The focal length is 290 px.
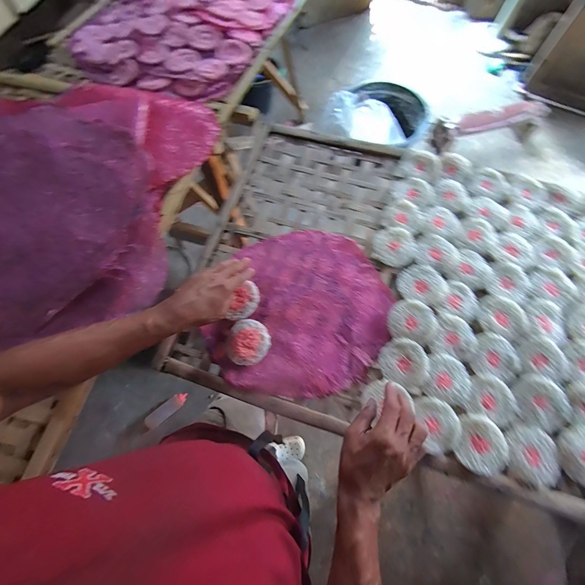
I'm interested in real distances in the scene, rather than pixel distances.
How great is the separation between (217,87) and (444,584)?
175.4 cm

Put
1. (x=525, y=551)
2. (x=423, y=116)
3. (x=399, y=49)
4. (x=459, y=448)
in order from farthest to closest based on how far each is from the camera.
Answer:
1. (x=399, y=49)
2. (x=423, y=116)
3. (x=525, y=551)
4. (x=459, y=448)

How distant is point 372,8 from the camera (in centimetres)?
206.5

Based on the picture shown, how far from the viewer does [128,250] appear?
0.47m

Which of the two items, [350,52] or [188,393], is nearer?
[188,393]

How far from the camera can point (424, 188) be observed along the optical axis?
1.990 feet

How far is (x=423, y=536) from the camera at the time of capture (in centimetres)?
110.1

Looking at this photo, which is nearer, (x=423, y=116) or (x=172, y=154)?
(x=172, y=154)

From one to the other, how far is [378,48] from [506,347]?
7.814 feet

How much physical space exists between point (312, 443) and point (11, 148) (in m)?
1.28

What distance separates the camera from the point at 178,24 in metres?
0.74

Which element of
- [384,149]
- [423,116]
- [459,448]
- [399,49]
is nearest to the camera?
[459,448]

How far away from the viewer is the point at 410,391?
47.2cm

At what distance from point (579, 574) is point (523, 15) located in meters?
2.85

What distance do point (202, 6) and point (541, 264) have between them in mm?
1011

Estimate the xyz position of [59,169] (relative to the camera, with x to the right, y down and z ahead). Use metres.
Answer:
(-0.418, -0.220, 0.524)

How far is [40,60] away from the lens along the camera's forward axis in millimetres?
801

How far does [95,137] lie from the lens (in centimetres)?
55.3

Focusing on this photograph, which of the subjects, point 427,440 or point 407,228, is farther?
point 407,228

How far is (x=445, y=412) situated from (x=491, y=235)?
343mm

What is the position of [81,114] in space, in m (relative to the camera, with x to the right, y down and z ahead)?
(-0.430, -0.363, 0.594)

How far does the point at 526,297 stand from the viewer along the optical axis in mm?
514

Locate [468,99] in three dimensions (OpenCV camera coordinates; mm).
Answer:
(1153, -1264, 1909)
